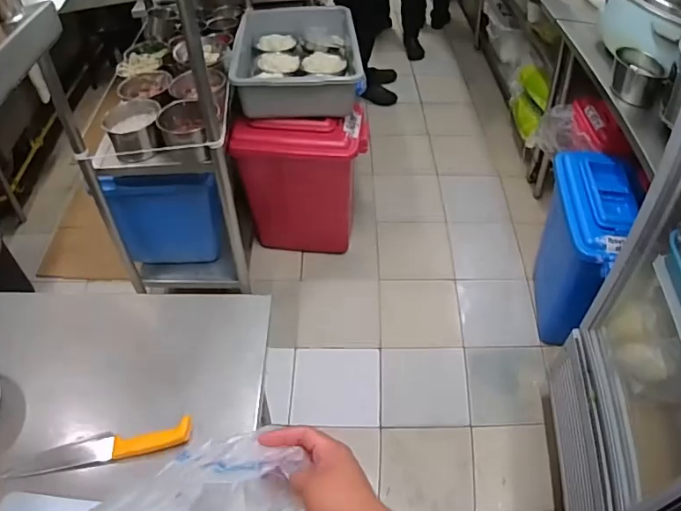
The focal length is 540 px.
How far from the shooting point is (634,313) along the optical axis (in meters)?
1.26

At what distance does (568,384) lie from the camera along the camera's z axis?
4.729 feet

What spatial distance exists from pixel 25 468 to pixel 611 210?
1.64 meters

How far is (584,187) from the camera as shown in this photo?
1.58 metres

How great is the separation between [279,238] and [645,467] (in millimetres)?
1506

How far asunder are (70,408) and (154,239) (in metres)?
0.92

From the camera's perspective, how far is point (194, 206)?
1710 mm

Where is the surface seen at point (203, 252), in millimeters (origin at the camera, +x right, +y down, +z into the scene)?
(-476, -13, 1856)

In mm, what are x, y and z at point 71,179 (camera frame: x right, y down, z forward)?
(-1355, -406, 2510)

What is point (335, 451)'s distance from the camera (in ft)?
1.75

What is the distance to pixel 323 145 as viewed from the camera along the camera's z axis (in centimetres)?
176.2

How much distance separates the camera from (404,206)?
229.6cm

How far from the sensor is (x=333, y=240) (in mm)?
2098

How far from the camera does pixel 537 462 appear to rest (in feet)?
5.38

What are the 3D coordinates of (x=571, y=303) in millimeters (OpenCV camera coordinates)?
(756, 142, 1648)

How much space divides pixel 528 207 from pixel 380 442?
126.4 cm

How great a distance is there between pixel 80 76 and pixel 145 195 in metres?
1.75
